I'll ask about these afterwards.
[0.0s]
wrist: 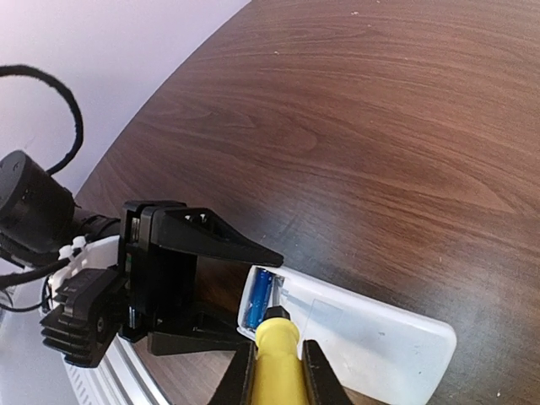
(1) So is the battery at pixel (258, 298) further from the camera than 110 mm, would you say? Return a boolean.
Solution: True
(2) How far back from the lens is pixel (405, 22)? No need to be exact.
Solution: Depth: 304 mm.
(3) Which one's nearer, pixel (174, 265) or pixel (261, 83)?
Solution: I'd say pixel (174, 265).
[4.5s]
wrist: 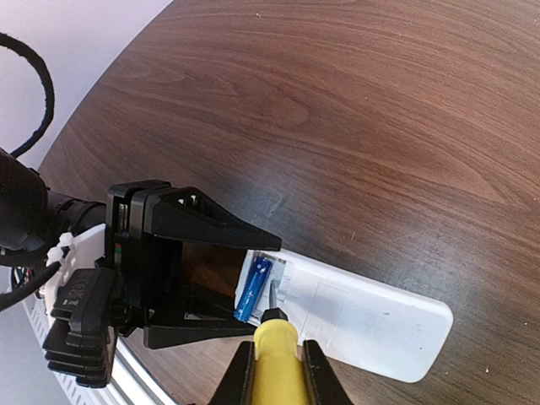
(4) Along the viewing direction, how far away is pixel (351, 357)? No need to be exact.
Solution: It's about 147 mm away.
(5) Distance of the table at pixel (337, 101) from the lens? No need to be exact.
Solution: The table at pixel (337, 101) sits about 245 mm away.
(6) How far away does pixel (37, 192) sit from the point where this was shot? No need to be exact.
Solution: Around 140 mm.
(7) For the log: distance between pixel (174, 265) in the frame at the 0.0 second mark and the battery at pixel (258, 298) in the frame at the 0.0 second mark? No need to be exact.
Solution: Roughly 65 mm.
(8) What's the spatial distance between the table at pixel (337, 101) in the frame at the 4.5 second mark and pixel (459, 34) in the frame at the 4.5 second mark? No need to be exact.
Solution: About 174 mm apart.
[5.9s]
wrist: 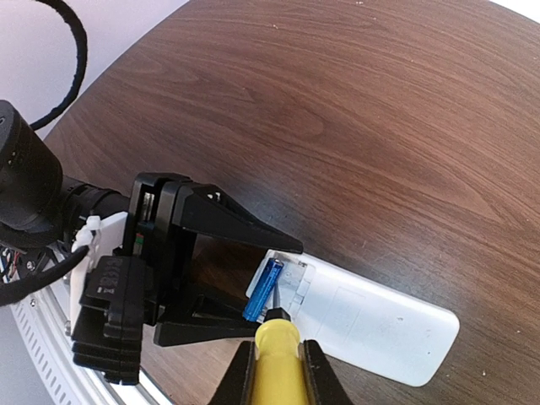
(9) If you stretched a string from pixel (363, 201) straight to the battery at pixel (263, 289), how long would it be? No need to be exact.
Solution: Looks like 108 mm.
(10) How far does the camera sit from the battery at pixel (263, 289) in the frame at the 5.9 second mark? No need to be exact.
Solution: Around 170 mm.
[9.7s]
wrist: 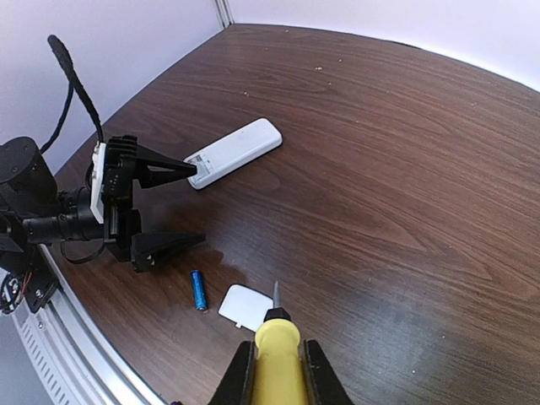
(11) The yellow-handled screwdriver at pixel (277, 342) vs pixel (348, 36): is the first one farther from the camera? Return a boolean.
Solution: False
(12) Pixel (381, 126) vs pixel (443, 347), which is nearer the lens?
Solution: Pixel (443, 347) sits closer.
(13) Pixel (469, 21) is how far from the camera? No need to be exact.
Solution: That's 383 mm.
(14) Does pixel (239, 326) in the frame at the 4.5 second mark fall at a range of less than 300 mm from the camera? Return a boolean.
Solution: True
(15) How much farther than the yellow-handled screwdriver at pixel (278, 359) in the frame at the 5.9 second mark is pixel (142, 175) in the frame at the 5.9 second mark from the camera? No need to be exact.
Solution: It's 69 mm deeper.
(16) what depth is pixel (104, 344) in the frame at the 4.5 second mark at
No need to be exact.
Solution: Pixel (104, 344) in the frame at the 4.5 second mark sits about 82 mm away.
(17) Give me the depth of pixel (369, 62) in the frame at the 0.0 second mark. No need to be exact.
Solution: Pixel (369, 62) in the frame at the 0.0 second mark sits about 290 mm away.
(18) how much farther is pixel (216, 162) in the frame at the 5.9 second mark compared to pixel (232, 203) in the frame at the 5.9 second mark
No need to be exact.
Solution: 82 mm behind.
